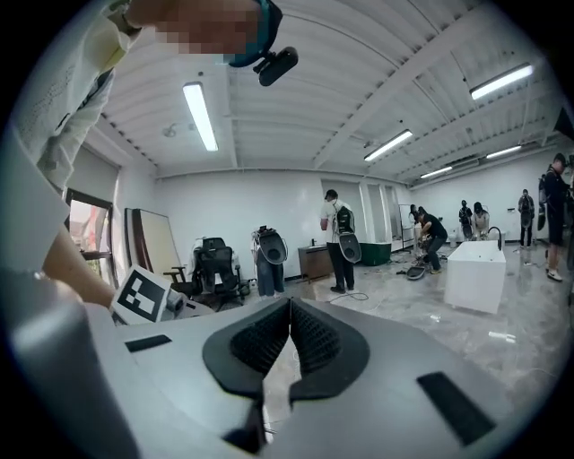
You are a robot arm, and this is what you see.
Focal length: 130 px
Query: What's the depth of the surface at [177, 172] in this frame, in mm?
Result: ~2570 mm.
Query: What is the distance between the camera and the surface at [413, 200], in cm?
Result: ~505.9 cm.
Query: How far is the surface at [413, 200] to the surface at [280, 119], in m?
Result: ~6.925 m.
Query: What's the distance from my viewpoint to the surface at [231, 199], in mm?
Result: ~3082 mm.
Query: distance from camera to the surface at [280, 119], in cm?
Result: ~188.0 cm.
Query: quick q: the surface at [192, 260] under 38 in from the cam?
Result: Nope.
